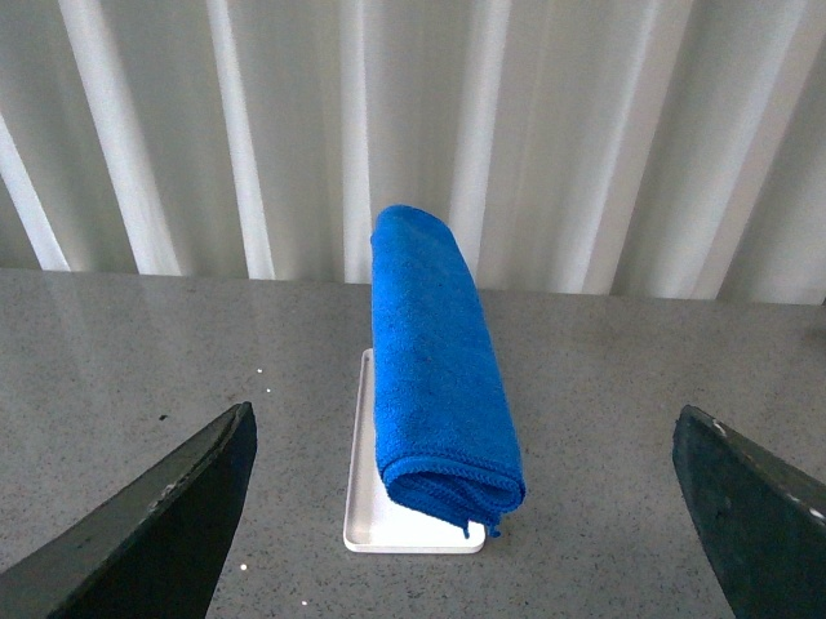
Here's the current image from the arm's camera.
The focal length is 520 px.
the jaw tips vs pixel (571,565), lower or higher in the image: higher
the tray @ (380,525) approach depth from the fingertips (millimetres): 187
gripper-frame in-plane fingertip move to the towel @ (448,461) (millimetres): right 11 / down 140
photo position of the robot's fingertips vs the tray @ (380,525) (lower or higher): higher
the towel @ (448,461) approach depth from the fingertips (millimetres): 128
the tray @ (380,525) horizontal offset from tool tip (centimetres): left 3.4
